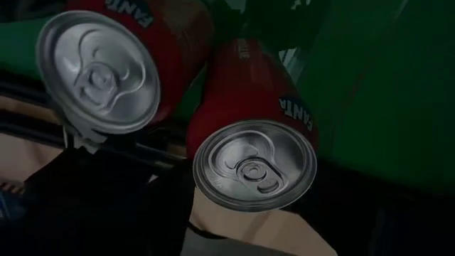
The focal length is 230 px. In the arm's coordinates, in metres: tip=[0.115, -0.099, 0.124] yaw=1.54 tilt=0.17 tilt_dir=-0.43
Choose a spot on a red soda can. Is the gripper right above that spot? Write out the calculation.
Red soda can: at (252, 135)
Going straight down, the gripper lands at: (250, 170)
Error right in the image ≈ -0.001 m
Error up in the image ≈ 0.024 m
Image right, in the arm's axes = (cos(yaw), sin(yaw)) = (cos(1.54), sin(1.54)) = (0.031, 1.000)
Image up, in the arm's axes = (-sin(yaw), cos(yaw)) = (-1.000, 0.031)
Move = error right × image right + error up × image up = -0.001 × (0.031, 1.000) + 0.024 × (-1.000, 0.031) = (-0.024, 0.000) m
Target = tip + move = (0.115, -0.099) + (-0.024, 0.000) = (0.091, -0.099) m
Distance to move = √((-0.024)² + 0.000²) = 0.024 m
Lined up (within 0.02 m)? 0.024 ≥ 0.02, so no
